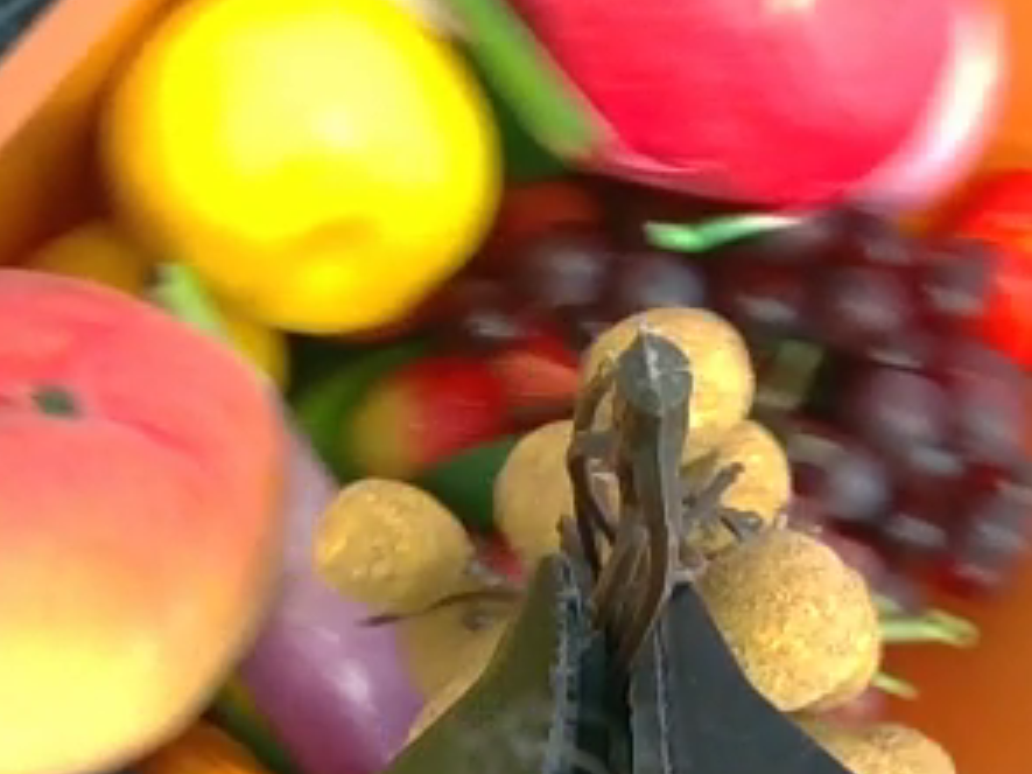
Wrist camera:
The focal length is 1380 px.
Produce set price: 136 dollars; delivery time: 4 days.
**how far is the pink-orange peach near (1, 523) from the yellow fruit near (299, 138) in real life**
10.0 cm

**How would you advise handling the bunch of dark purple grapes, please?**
Lift it gently by the stem

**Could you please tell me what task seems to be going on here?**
Picking up a bunch of fruit

**I'm about to grab the yellow fruit near (299, 138). How wide is it?**
7.5 cm

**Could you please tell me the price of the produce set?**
The produce set is priced at 136 dollars.

**What's the range from the camera to the yellow fruit near (299, 138)?**
25.4 cm

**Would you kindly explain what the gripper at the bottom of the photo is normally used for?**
It is normally used for grasping and moving objects.

